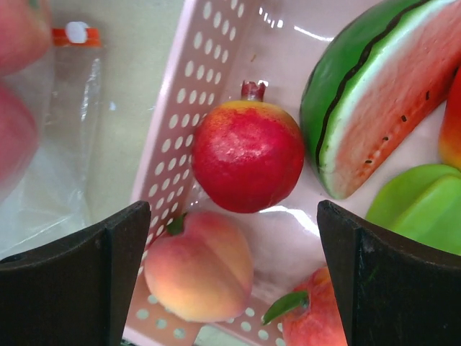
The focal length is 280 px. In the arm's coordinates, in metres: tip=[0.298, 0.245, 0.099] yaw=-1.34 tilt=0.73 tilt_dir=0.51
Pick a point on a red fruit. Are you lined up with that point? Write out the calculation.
Red fruit: at (248, 145)
Spot straight below the gripper: (241, 196)
Offset right in the image ≈ 0.005 m
Offset up in the image ≈ 0.032 m
Image right, in the arm's axes = (cos(yaw), sin(yaw)) = (cos(-1.34), sin(-1.34)) = (0.229, -0.973)
Image up, in the arm's axes = (-sin(yaw), cos(yaw)) = (0.973, 0.229)
Move = offset right × image right + offset up × image up = 0.005 × (0.229, -0.973) + 0.032 × (0.973, 0.229) = (0.032, 0.002) m
Goal = tip + move = (0.298, 0.245) + (0.032, 0.002) = (0.330, 0.247) m
Distance to move = √(0.032² + 0.002²) = 0.032 m
Lined up (within 0.02 m)? 0.032 ≥ 0.02, so no
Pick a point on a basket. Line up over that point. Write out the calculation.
Basket: at (229, 41)
Spot straight below the gripper: (241, 196)
Offset right in the image ≈ -0.014 m
Offset up in the image ≈ 0.096 m
Image right, in the arm's axes = (cos(yaw), sin(yaw)) = (cos(-1.34), sin(-1.34)) = (0.229, -0.973)
Image up, in the arm's axes = (-sin(yaw), cos(yaw)) = (0.973, 0.229)
Move = offset right × image right + offset up × image up = -0.014 × (0.229, -0.973) + 0.096 × (0.973, 0.229) = (0.090, 0.036) m
Goal = tip + move = (0.298, 0.245) + (0.090, 0.036) = (0.388, 0.281) m
Distance to move = √(0.090² + 0.036²) = 0.097 m
Lined up before moving (within 0.02 m)? 0.097 ≥ 0.02, so no
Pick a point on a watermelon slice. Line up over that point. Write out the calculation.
Watermelon slice: at (385, 72)
Spot straight below the gripper: (241, 196)
Offset right in the image ≈ 0.073 m
Offset up in the image ≈ 0.068 m
Image right, in the arm's axes = (cos(yaw), sin(yaw)) = (cos(-1.34), sin(-1.34)) = (0.229, -0.973)
Image up, in the arm's axes = (-sin(yaw), cos(yaw)) = (0.973, 0.229)
Move = offset right × image right + offset up × image up = 0.073 × (0.229, -0.973) + 0.068 × (0.973, 0.229) = (0.083, -0.055) m
Goal = tip + move = (0.298, 0.245) + (0.083, -0.055) = (0.381, 0.190) m
Distance to move = √(0.083² + (-0.055)²) = 0.100 m
Lined up before moving (within 0.02 m)? 0.100 ≥ 0.02, so no
